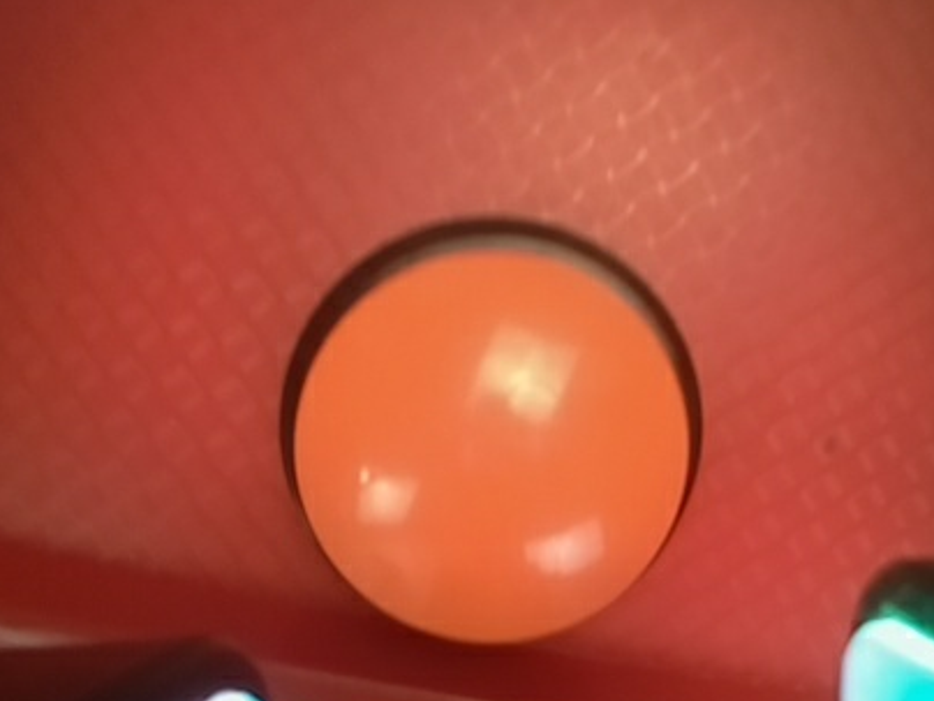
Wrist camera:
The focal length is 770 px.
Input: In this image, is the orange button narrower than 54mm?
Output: no
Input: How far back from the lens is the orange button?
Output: That's 135mm.
